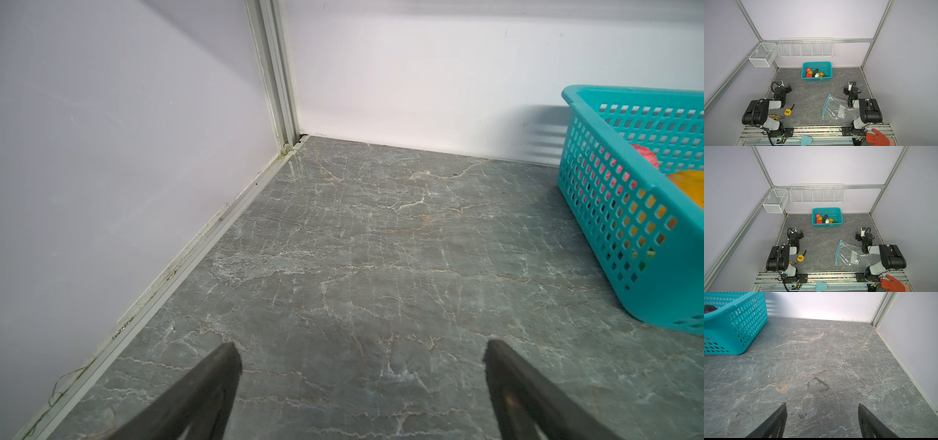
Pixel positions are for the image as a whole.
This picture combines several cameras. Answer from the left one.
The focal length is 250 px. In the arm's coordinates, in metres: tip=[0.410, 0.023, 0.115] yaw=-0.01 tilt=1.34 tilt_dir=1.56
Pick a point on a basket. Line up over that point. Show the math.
Basket: at (617, 213)
Spot straight below the gripper: (355, 430)
Gap right in the image ≈ 0.224 m
Gap up in the image ≈ 0.120 m
Image right, in the arm's axes = (cos(yaw), sin(yaw)) = (cos(-0.01), sin(-0.01)) = (1.000, -0.010)
Image up, in the arm's axes = (-sin(yaw), cos(yaw)) = (0.010, 1.000)
Move = gap right × image right + gap up × image up = 0.224 × (1.000, -0.010) + 0.120 × (0.010, 1.000) = (0.225, 0.118) m
Goal = tip + move = (0.410, 0.023) + (0.225, 0.118) = (0.635, 0.141) m
Length of the move = √(0.225² + 0.118²) = 0.254 m
Lined up before moving (within 0.02 m)? 0.254 ≥ 0.02, so no
